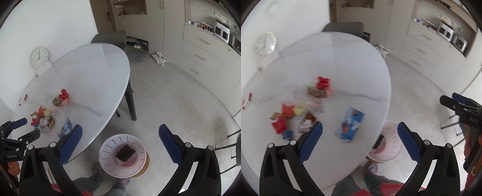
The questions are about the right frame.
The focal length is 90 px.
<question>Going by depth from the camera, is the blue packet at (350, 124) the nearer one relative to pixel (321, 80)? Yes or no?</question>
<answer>Yes.</answer>
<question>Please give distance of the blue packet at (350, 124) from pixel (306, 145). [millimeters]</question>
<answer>The distance is about 189 mm.</answer>
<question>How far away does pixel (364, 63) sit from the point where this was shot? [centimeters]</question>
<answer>Around 44.7 cm.</answer>
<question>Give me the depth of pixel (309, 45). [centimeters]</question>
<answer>About 57.1 cm.</answer>
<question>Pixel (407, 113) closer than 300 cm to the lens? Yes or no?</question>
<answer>Yes.</answer>
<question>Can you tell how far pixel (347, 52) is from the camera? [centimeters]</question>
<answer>Roughly 49.6 cm from the viewpoint.</answer>
